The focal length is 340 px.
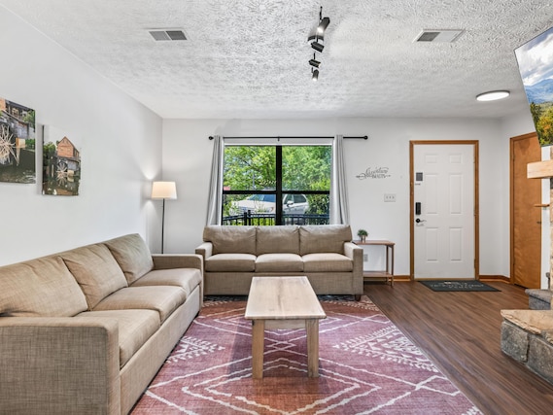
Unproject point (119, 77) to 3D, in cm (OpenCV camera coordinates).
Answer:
(-162, -134, 355)

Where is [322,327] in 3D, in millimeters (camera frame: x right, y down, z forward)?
(439, 1150, 3297)

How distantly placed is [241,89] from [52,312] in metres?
2.88

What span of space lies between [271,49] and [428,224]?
372 centimetres

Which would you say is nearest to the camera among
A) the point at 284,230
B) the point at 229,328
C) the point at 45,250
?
the point at 45,250

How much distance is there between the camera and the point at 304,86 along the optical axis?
150 inches

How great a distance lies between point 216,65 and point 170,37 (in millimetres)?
631

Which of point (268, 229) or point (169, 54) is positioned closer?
point (169, 54)

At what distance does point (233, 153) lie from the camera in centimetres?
551

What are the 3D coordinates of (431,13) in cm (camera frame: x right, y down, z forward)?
(104, -131, 231)

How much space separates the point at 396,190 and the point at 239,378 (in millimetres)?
3875

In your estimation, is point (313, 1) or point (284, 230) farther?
point (284, 230)

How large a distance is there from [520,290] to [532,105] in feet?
10.3

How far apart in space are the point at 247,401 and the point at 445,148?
4.72 m

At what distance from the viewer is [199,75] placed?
3504 mm

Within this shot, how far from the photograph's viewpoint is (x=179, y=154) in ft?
17.7

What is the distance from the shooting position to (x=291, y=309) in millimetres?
2435

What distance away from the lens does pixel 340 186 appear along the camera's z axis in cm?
519

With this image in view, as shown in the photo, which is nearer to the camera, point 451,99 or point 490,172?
point 451,99

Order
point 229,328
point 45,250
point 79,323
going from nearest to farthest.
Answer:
1. point 79,323
2. point 45,250
3. point 229,328

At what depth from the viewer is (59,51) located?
283cm

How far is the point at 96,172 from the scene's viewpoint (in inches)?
135

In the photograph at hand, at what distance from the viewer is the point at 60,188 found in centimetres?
281
